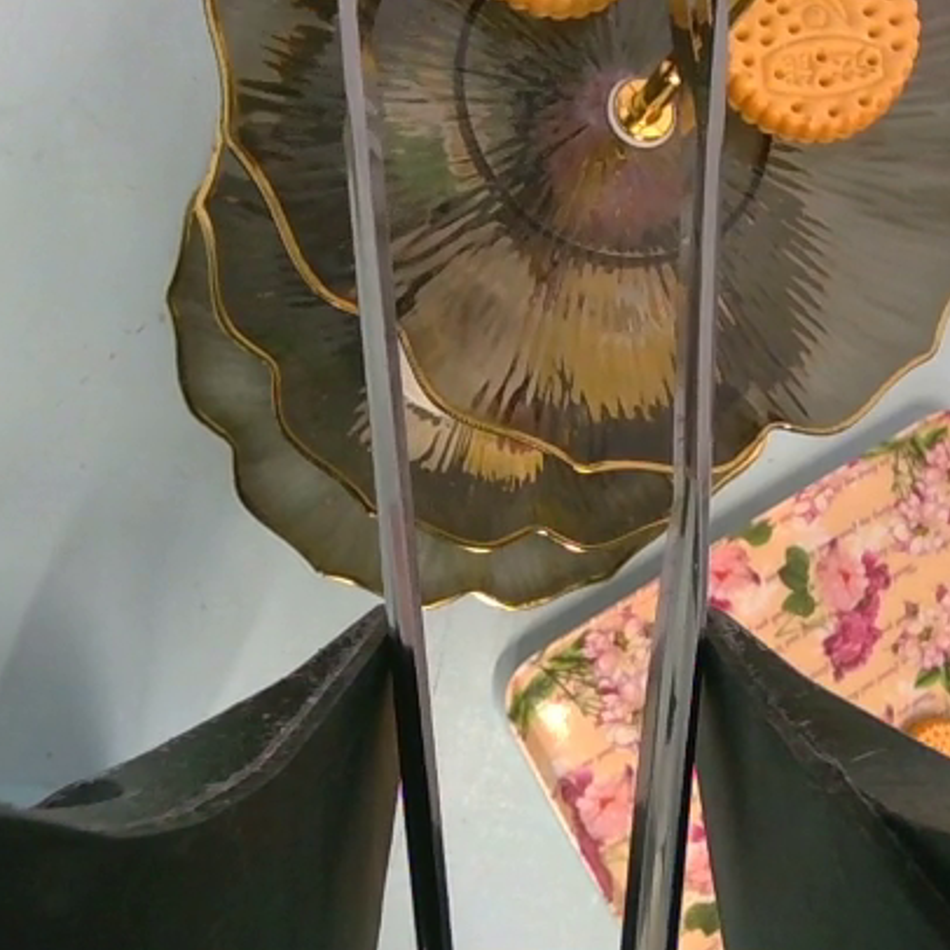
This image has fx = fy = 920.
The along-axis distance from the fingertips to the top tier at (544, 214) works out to 93 mm.
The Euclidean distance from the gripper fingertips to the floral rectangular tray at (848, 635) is 367 mm.
